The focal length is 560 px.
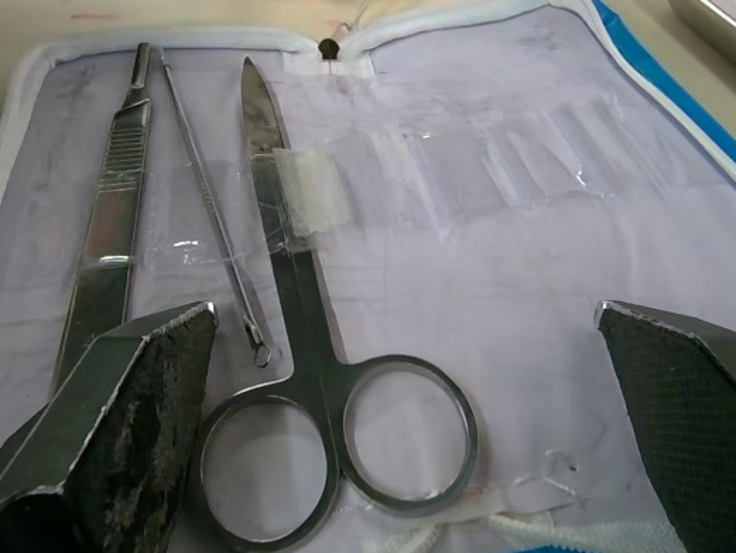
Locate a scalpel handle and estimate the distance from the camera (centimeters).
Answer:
(108, 242), 11.1 centimeters

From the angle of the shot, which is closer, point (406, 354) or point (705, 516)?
point (705, 516)

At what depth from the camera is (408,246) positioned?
11.8cm

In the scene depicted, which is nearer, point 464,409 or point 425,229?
point 464,409

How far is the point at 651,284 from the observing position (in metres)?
0.114

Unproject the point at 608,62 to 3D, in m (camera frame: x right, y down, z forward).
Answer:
(0.073, -0.065, 0.169)

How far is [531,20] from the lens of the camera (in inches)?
7.20

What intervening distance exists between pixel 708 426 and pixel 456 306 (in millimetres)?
48

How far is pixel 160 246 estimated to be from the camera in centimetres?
11.2

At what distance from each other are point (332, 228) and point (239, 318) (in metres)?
0.029

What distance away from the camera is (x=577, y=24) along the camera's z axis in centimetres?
18.3

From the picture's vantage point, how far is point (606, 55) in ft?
0.563

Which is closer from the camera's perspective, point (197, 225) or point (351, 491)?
point (351, 491)

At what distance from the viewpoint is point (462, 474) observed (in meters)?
0.087

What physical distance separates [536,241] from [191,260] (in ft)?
0.239

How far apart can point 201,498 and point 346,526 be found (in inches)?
0.90

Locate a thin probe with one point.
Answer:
(214, 231)

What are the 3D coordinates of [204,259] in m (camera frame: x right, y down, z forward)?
(-0.033, -0.003, 0.112)

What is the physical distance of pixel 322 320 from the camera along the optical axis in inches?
4.12
